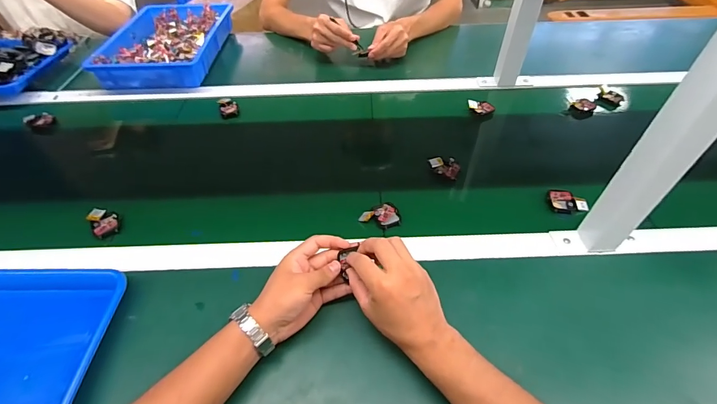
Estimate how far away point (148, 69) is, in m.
0.864
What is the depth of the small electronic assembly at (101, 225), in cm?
56.8
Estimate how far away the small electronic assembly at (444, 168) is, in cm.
63.7
